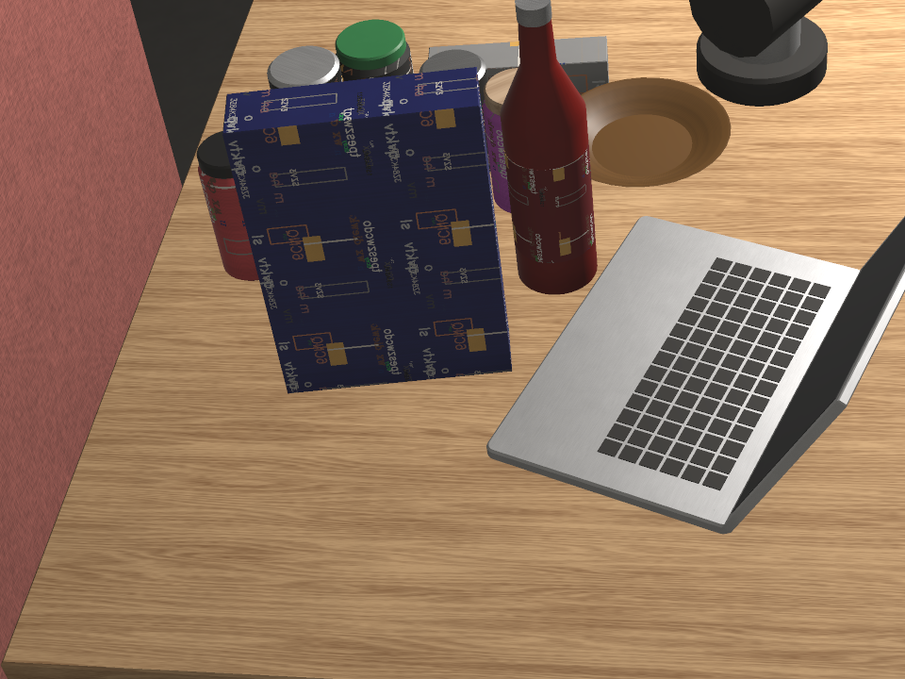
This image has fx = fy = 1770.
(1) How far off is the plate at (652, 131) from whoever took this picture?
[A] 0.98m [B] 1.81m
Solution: [B] 1.81m
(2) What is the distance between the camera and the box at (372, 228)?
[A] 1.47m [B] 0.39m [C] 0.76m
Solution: [A] 1.47m
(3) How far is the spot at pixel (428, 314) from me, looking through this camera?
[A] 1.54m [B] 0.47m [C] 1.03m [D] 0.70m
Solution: [A] 1.54m
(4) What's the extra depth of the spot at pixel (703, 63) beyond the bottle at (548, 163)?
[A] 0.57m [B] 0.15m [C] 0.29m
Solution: [C] 0.29m
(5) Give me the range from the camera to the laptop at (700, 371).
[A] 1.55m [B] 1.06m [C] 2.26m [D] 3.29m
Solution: [A] 1.55m
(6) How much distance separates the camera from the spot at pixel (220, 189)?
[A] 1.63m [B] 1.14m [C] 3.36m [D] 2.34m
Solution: [A] 1.63m
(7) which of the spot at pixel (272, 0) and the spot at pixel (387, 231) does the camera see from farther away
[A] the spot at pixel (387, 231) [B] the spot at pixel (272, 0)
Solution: [B] the spot at pixel (272, 0)
